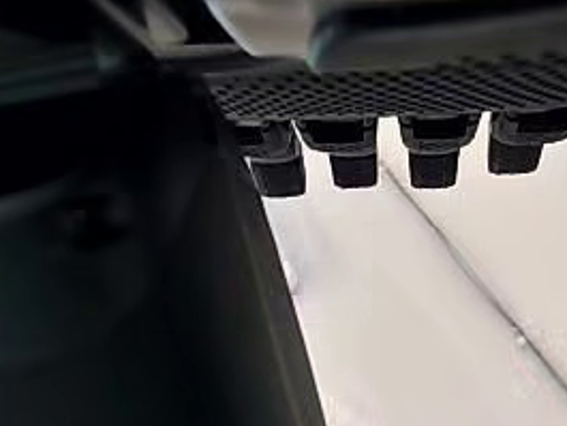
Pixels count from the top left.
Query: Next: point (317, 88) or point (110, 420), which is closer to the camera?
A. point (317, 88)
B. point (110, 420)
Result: B
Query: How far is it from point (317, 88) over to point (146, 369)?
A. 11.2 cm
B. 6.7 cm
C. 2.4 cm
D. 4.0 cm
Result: D
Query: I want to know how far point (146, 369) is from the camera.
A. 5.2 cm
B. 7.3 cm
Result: A
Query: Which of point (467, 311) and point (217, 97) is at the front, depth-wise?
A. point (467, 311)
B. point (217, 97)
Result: B
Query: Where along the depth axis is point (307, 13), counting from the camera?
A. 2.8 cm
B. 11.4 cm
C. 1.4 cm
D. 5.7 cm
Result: D
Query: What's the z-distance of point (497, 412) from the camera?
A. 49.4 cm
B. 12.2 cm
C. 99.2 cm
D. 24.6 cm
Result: A
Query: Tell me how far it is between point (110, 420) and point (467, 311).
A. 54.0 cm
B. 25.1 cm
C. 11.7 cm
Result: A
